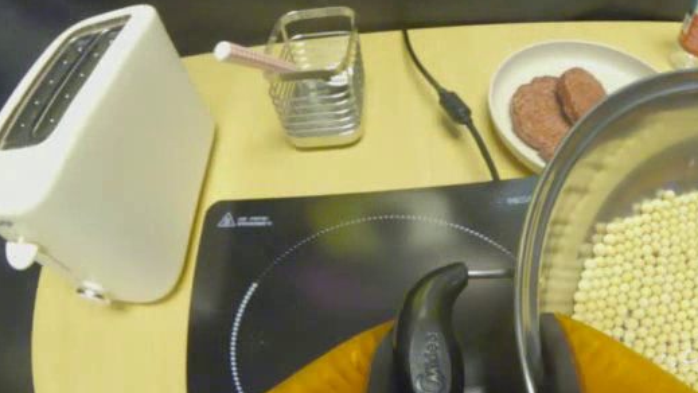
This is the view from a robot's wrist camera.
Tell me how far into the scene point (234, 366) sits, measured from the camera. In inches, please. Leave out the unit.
9.5
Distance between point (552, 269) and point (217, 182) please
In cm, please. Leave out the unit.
31.4
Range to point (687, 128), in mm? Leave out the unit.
175
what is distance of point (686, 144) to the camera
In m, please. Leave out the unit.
0.180
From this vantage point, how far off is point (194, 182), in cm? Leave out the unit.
36.5
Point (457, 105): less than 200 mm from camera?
No.
